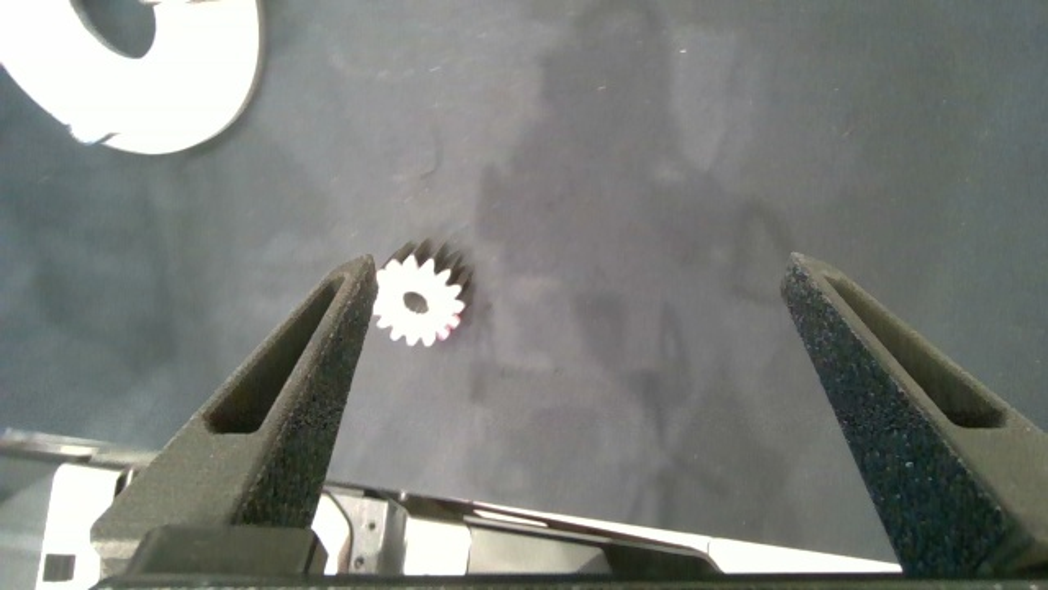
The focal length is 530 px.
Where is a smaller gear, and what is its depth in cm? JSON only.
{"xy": [423, 277], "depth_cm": 27.1}
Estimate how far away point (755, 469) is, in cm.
33.8
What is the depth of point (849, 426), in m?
0.099
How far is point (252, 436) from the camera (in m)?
0.075
